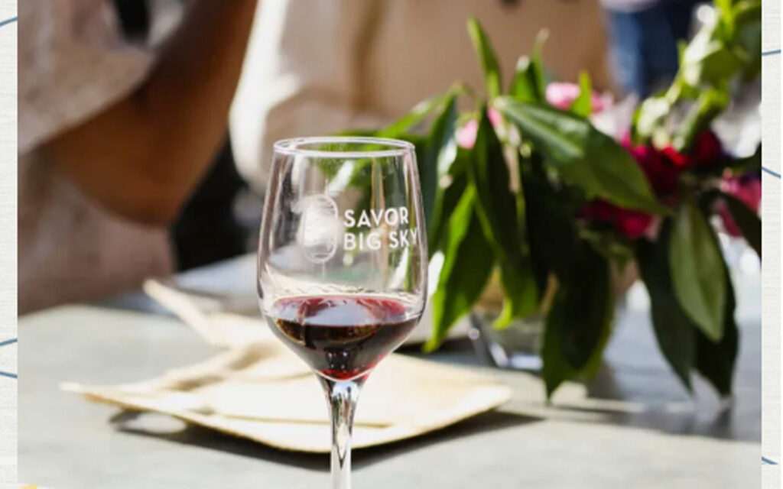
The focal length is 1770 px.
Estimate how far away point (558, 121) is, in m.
0.98
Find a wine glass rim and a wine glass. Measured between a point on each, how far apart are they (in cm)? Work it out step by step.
Wine glass rim: pixel (355, 153), depth: about 75.5 cm
Wine glass: pixel (342, 262), depth: about 76.9 cm
Offset in the image plane: about 4.7 cm
Depth offset = 76.9 - 75.5 = 1.4 cm
Distance = sqrt(offset in the image plane^2 + depth offset^2) = sqrt(4.7^2 + 1.4^2) = 4.9 cm
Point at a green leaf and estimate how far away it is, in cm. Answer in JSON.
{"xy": [501, 223], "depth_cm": 99.1}
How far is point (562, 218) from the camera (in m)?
1.02
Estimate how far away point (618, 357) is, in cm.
111.9
